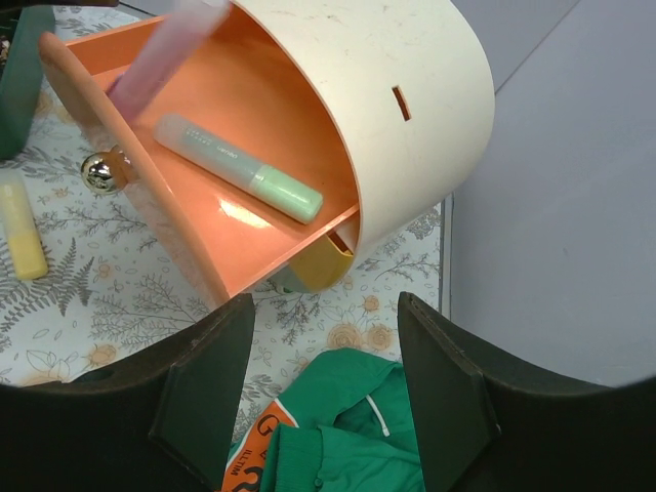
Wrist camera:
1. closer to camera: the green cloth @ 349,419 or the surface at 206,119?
I'd say the surface at 206,119.
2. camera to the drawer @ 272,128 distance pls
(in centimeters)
About 29.2 cm from the camera.
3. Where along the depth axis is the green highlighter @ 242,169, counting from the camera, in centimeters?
The depth is 25.4 cm.
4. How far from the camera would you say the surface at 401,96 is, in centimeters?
The surface at 401,96 sits about 25.3 cm away.
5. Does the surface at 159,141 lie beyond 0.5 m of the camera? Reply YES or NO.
NO
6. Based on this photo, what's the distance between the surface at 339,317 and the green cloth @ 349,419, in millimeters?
That's roughly 119 mm.
